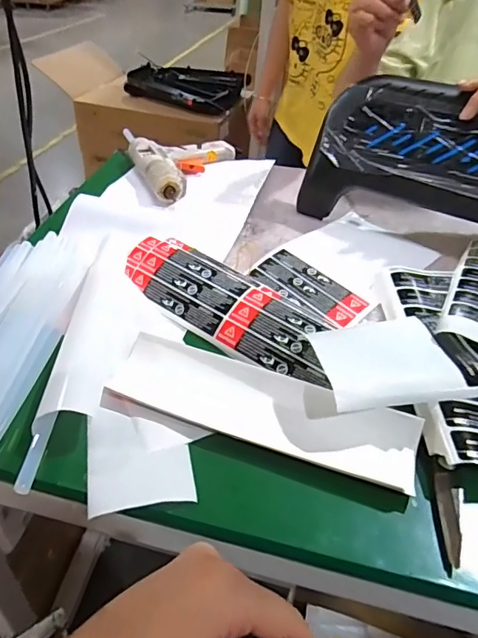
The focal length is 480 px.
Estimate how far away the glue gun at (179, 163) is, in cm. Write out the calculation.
Opposite edges: (124, 137), (235, 150)
Real size: about 17.9 cm
Size in pixels = sqrt((235 - 124)^2 + (150 - 137)^2) = 112 px
Distance = focal length * real size / size in pixels = 480 * 17.9 / 112 = 76.7 cm
